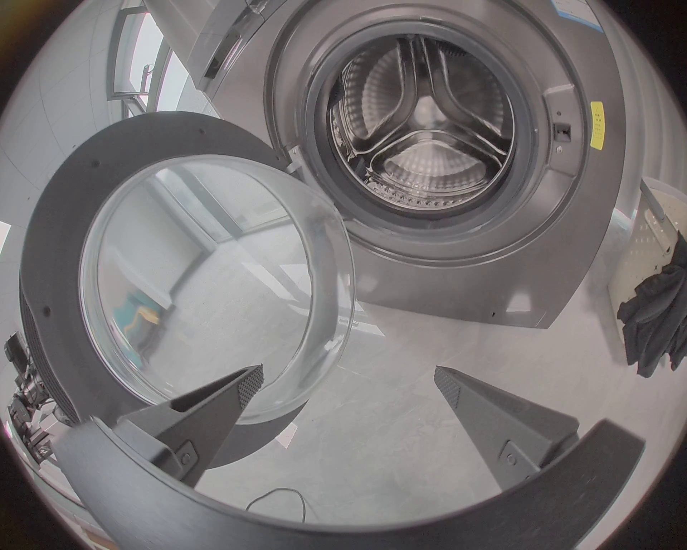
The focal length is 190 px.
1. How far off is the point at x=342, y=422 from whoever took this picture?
about 43.4 cm
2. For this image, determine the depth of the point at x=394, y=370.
about 47.4 cm
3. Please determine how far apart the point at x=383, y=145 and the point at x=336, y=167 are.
about 27.1 cm
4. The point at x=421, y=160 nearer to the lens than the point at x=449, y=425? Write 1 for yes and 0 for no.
0
